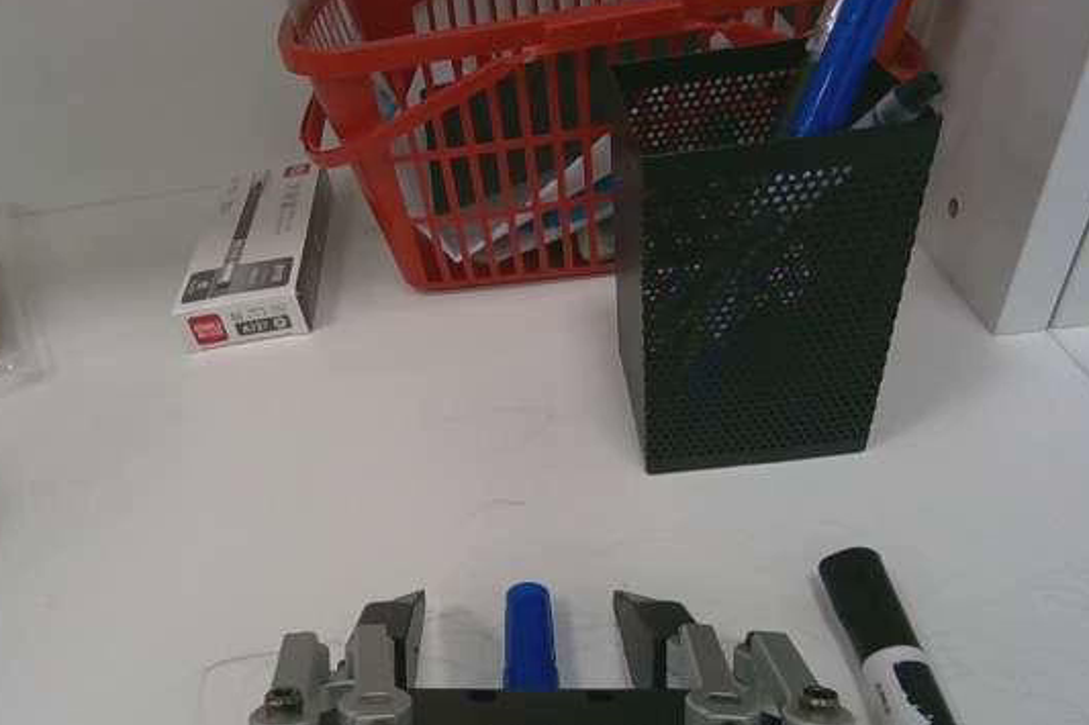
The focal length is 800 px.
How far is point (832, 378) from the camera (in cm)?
23.9
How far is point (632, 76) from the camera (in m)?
0.246
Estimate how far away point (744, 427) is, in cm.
25.1
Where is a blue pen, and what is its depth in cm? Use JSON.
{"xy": [532, 638], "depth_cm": 20.8}
